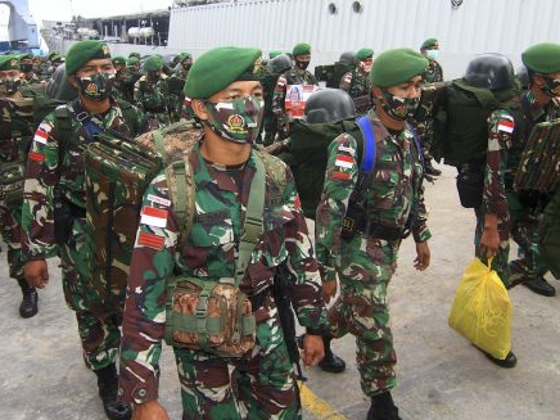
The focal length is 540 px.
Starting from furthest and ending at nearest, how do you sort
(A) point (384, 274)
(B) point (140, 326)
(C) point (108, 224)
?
1. (A) point (384, 274)
2. (C) point (108, 224)
3. (B) point (140, 326)

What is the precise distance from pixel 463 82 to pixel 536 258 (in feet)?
4.54

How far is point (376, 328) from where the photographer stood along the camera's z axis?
109 inches

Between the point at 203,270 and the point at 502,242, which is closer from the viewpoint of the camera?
the point at 203,270

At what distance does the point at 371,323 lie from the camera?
2.78 meters

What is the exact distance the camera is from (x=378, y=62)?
2877 mm

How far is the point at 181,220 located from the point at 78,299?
141 centimetres

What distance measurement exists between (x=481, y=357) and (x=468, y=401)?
1.79 feet

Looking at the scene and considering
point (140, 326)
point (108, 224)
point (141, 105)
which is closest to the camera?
point (140, 326)

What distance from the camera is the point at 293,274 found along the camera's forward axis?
2.32 m

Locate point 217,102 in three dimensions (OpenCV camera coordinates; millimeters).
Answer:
(-235, -408, 2034)

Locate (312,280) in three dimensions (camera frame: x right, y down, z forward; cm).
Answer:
(14, 31, 233)

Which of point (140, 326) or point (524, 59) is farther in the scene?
point (524, 59)

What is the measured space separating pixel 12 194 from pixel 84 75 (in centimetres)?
193

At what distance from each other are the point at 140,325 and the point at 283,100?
696 cm

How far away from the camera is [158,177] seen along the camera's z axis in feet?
6.54

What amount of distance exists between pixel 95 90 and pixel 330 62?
12.0 m

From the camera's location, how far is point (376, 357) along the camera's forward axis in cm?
279

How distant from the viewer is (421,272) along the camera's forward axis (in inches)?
199

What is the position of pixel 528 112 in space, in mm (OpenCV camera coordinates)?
(1720, -675, 3681)

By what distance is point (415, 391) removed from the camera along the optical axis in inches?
131

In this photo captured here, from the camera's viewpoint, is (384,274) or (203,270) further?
(384,274)

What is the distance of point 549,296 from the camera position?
4579 mm
